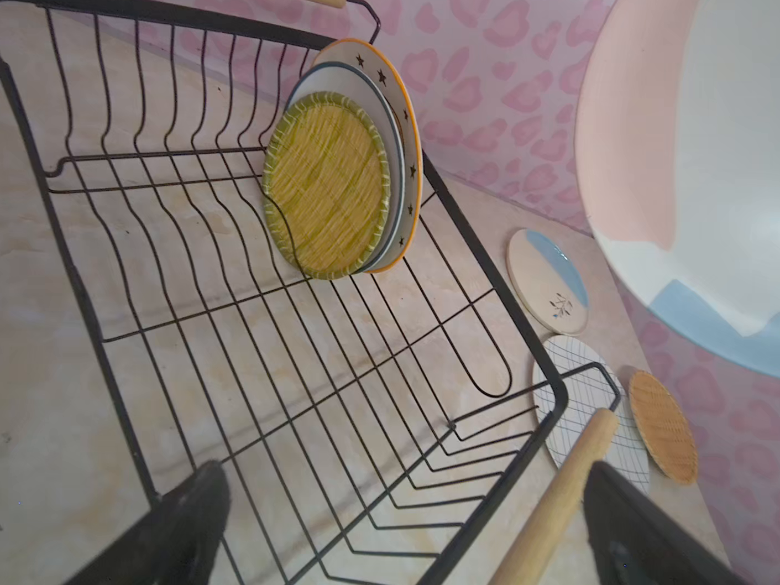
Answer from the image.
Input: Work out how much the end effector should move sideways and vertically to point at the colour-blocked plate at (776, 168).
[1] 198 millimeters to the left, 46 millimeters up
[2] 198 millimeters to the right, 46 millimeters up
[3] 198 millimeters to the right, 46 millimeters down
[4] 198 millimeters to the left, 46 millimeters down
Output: 2
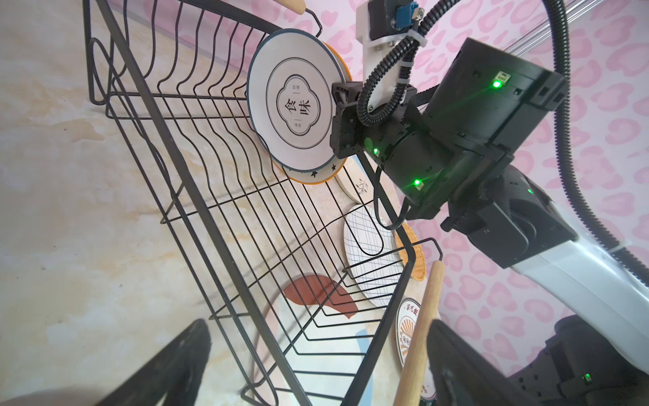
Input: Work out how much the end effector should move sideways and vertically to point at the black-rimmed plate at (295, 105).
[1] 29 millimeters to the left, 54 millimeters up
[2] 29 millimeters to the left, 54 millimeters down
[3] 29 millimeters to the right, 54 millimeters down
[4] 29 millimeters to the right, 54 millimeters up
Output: 1
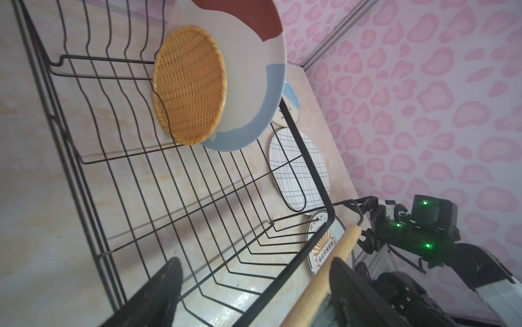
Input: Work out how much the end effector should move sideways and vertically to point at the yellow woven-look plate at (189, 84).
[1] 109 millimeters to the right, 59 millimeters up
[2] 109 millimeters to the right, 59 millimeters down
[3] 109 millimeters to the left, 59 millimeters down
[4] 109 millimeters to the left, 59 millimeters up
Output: 4
